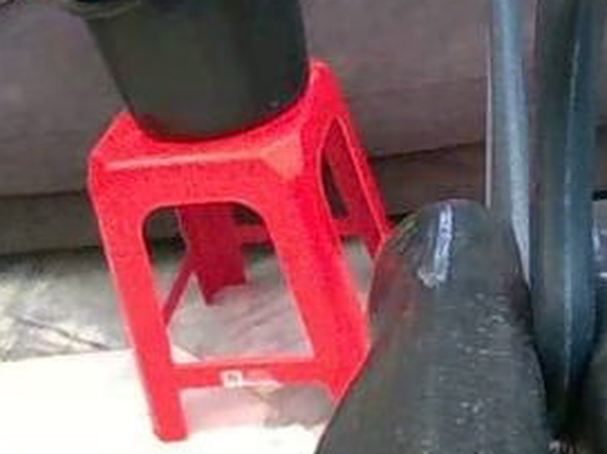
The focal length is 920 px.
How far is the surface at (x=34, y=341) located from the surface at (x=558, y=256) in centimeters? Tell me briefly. About 151.7 cm apart.
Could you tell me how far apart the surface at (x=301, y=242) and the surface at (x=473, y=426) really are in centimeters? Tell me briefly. About 104.0 cm, straight-line.
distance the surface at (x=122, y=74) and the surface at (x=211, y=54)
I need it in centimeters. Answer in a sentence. The distance is about 11.7 cm.
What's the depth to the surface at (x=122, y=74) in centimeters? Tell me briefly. About 108.7 cm.
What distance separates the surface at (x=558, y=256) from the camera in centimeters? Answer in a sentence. Its depth is about 7.6 cm.
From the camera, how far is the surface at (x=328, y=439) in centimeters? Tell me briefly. 7.5 cm.
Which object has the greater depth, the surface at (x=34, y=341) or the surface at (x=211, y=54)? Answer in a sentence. That's the surface at (x=34, y=341).
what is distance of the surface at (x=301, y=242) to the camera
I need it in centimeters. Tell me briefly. 110.5 cm from the camera.
